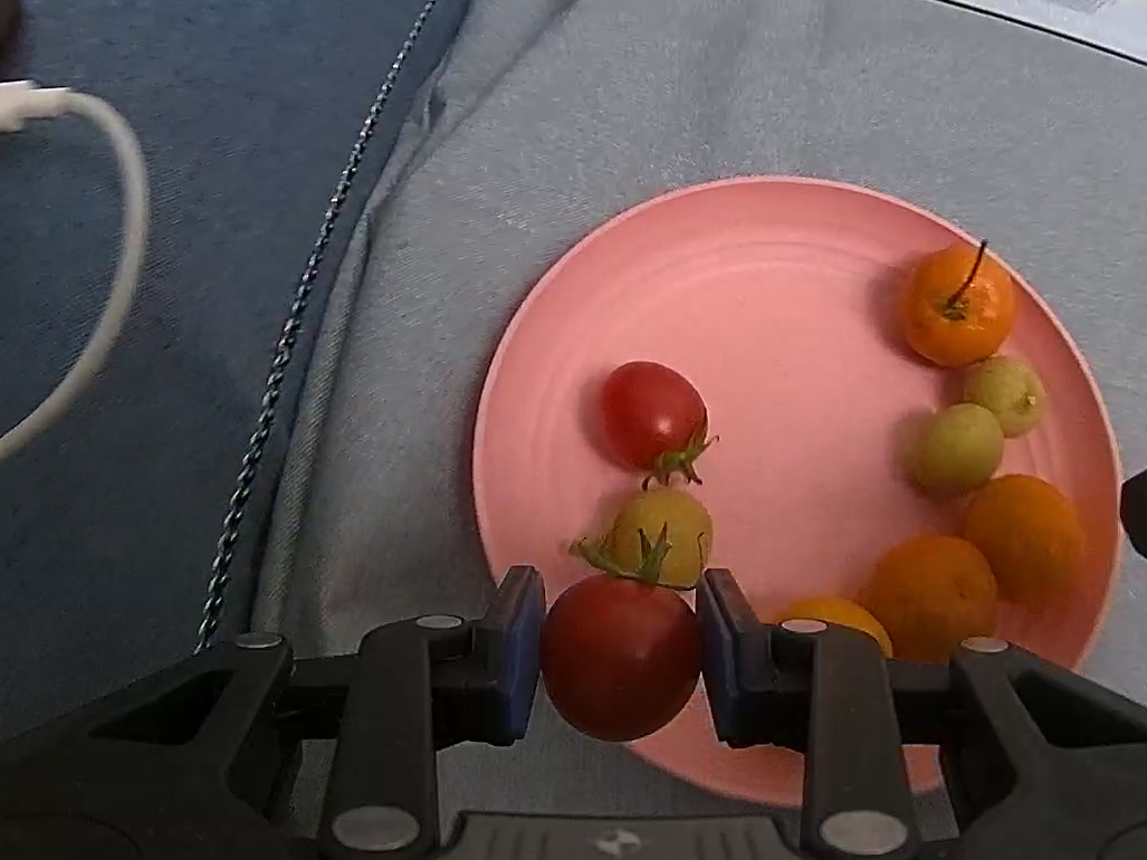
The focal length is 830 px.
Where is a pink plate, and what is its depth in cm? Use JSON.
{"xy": [758, 264], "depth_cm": 27.8}
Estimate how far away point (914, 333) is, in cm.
26.2
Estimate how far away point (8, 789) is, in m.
0.05
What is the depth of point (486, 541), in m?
0.21
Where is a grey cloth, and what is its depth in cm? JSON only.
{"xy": [758, 85], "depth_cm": 32.8}
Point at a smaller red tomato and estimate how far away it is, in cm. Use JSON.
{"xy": [652, 411], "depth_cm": 23.5}
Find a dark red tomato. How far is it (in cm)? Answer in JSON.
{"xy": [622, 657], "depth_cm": 12.5}
